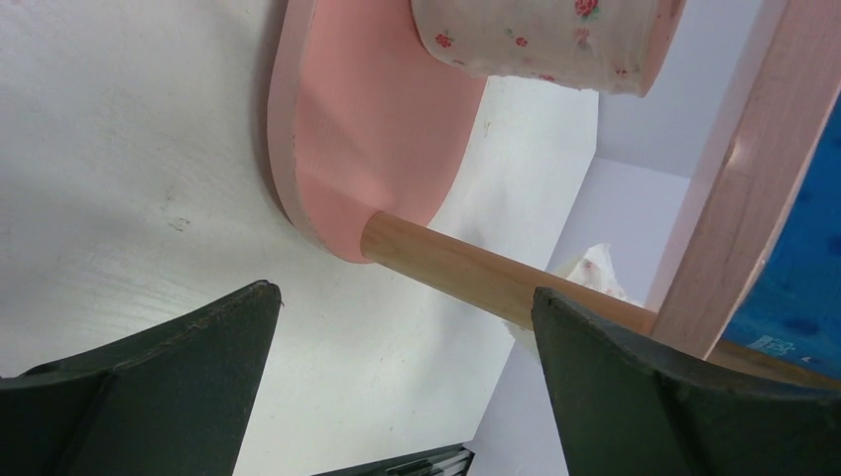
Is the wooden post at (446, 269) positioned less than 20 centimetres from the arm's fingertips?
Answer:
Yes.
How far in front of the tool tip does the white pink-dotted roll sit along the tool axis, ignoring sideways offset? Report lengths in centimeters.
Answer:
Around 11.6 centimetres.
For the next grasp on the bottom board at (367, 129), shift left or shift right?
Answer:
Left.
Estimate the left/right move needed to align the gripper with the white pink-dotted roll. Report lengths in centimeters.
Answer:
5.8 centimetres to the right.
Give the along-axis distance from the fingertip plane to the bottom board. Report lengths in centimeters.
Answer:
Around 10.5 centimetres.
